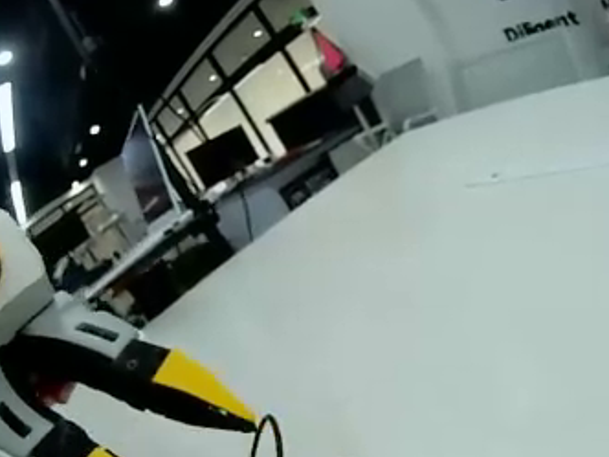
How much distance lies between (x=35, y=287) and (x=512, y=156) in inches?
20.95

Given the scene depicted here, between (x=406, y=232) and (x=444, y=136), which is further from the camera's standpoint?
(x=444, y=136)

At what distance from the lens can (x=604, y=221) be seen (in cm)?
23.8

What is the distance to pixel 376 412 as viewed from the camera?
194mm

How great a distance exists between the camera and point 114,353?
15.0 centimetres

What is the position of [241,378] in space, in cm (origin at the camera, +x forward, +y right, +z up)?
(29.4, -5.1, -12.1)

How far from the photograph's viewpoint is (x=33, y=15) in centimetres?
186.4

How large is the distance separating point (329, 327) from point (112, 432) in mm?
235

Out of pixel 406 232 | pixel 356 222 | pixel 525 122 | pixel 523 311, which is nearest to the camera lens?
pixel 523 311

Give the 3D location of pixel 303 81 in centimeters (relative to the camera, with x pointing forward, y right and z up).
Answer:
(341.7, 0.7, 136.6)

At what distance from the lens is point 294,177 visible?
84.81 inches

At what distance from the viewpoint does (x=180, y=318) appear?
1.726ft

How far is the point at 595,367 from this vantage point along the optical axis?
14.0 cm

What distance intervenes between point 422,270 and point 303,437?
0.579 ft

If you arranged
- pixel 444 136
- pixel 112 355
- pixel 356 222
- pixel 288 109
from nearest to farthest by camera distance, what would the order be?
pixel 112 355, pixel 356 222, pixel 444 136, pixel 288 109

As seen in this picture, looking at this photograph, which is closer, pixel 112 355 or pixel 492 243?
pixel 112 355

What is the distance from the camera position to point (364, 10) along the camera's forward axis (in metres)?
2.11

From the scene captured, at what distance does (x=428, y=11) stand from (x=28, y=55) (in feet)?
8.95

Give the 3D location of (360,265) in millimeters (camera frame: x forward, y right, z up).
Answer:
(392, 57, -37)

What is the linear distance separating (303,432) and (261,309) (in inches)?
8.47

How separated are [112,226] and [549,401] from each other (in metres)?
4.57

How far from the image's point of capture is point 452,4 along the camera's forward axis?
5.869 ft
